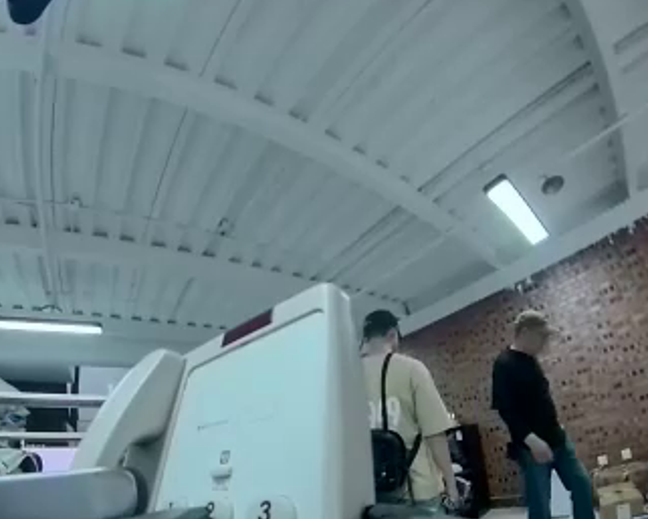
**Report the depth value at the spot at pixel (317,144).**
Approximately 1.80 m.

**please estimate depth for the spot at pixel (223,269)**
2.66 m from the camera.

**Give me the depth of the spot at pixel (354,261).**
I'd say 3.08 m.

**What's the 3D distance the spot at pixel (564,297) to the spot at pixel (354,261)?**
Close to 2.16 m.

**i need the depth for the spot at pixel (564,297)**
It's about 2.72 m away.

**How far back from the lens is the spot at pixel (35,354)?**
2.49 m or so.

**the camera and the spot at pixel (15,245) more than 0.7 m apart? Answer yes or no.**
Yes.

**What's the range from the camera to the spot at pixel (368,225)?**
Depth: 2.66 m.

